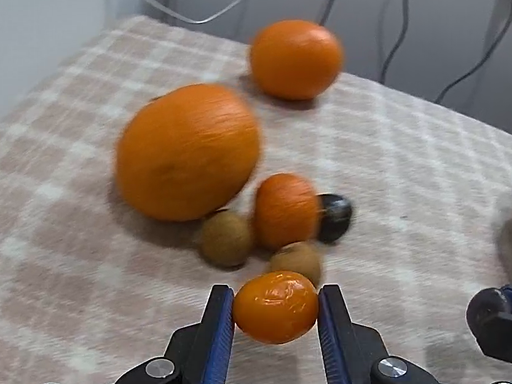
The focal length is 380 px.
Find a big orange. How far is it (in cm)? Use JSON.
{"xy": [189, 149], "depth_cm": 14.7}
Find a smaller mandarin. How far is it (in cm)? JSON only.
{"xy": [275, 308], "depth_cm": 11.0}
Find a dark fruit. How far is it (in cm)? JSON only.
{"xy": [336, 208], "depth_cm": 19.8}
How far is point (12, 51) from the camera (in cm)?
18.9
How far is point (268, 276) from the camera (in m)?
0.120
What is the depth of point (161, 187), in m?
0.150
